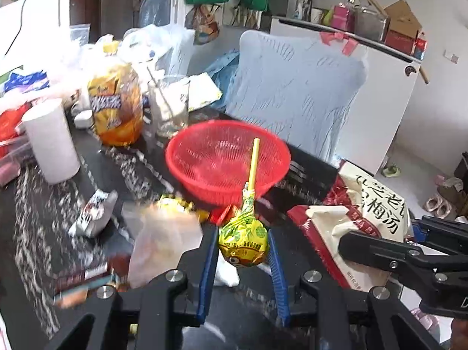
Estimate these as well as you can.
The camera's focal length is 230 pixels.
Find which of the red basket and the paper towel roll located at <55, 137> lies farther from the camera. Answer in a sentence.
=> I'd go with the red basket.
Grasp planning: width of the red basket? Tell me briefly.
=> roughly 16.8 cm
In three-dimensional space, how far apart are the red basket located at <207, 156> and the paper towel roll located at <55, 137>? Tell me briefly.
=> Close to 26.7 cm.
